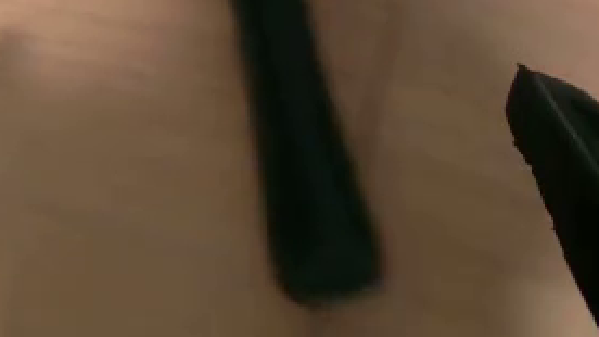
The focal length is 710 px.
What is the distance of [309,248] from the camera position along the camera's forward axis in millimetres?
141

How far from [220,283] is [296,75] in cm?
4.4

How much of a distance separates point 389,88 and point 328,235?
3.4 cm

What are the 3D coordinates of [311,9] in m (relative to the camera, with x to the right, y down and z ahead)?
(0.002, -0.034, 0.152)

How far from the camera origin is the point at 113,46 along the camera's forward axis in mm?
148

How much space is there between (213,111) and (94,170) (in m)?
0.027

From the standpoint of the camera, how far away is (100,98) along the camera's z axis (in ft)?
0.476

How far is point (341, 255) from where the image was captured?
0.142m

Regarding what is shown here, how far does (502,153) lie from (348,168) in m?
0.032

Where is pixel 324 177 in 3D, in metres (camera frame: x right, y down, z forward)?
(0.004, 0.002, 0.143)

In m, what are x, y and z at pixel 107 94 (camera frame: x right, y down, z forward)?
(-0.041, -0.015, 0.146)

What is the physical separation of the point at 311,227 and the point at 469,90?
4.5cm

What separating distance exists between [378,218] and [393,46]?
36mm

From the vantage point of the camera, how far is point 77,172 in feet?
0.463

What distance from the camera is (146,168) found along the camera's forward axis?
0.143 meters

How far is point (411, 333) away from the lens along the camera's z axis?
14.5 cm

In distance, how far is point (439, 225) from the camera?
149 mm

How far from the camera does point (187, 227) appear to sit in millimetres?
141
